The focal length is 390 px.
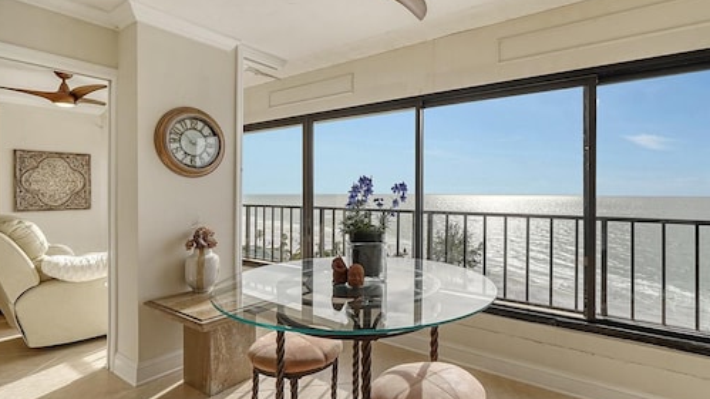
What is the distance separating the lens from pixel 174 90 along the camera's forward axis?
291cm

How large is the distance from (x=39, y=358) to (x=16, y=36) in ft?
7.47

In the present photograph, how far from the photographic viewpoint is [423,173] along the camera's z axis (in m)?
3.27

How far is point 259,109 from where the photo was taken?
4.42 metres

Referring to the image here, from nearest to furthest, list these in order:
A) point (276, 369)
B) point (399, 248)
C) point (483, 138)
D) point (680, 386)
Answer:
point (276, 369) < point (680, 386) < point (483, 138) < point (399, 248)

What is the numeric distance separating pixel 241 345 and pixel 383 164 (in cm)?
191

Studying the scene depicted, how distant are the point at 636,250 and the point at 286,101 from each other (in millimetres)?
3361

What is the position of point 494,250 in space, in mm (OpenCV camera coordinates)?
(1224, 439, 3331)

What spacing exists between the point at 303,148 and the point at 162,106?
1465mm

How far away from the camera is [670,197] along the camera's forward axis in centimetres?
238

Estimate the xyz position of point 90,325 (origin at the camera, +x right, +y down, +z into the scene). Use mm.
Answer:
(-2143, 1027, 3462)

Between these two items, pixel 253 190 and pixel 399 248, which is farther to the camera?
pixel 253 190

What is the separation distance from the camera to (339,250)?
4237 millimetres

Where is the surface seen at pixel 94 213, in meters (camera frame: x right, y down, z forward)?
(-3.66, 0.18, 5.96)

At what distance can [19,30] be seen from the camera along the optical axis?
2.57m

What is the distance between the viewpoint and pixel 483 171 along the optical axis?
3190 millimetres

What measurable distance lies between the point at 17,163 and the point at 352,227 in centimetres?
536

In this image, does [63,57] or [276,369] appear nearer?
[276,369]

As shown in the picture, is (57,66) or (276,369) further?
(57,66)

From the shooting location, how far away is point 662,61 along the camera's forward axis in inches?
83.0

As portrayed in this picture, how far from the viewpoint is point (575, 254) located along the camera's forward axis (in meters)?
2.87

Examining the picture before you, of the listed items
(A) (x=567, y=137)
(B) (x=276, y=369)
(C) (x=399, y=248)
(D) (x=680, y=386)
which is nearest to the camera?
(B) (x=276, y=369)

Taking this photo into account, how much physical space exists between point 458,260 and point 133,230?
2.50 metres
